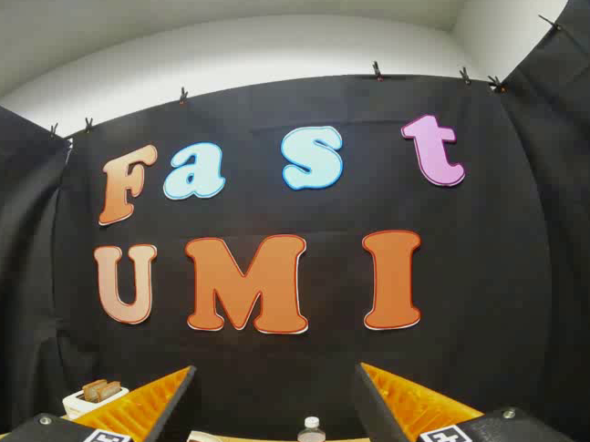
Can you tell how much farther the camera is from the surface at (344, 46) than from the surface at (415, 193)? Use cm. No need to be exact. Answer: 30
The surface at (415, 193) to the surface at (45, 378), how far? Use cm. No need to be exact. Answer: 143
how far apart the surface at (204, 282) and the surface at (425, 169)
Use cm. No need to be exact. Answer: 72
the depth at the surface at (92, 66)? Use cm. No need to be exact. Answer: 127
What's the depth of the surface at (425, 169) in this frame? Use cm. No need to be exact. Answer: 78
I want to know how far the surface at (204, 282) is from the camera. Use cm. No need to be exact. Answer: 78
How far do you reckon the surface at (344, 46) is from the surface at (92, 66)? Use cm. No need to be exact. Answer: 147
